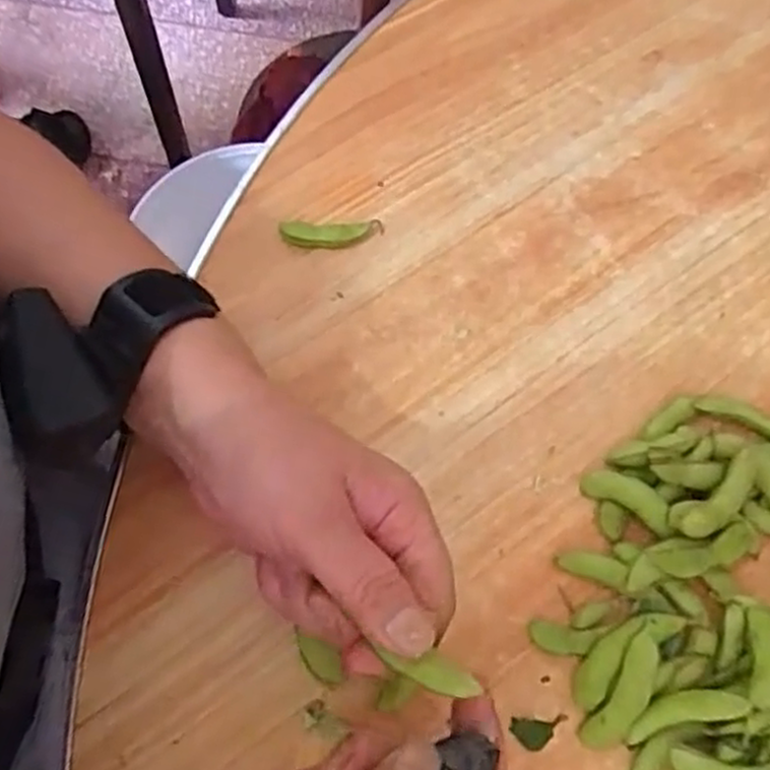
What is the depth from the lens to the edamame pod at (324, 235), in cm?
39.6
